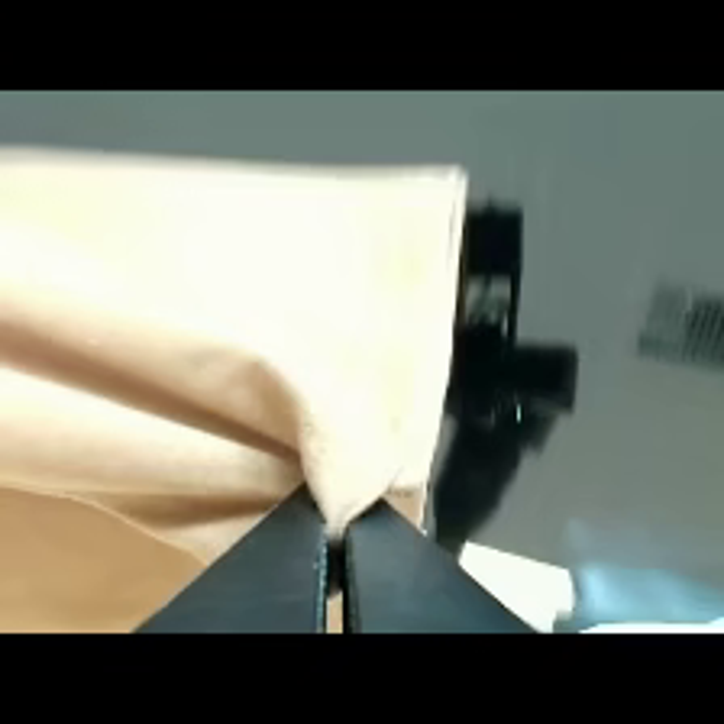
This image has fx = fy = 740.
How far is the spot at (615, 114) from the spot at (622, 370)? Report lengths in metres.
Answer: Estimated: 0.082 m.
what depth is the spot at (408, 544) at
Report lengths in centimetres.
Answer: It's about 12.6 cm away.
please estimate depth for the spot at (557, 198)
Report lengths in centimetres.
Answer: It's about 24.4 cm away.
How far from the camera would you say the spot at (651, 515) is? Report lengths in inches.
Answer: Somewhere near 10.2 in.
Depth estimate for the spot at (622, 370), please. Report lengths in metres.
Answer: Maybe 0.251 m.
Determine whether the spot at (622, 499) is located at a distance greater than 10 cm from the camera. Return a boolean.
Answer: true
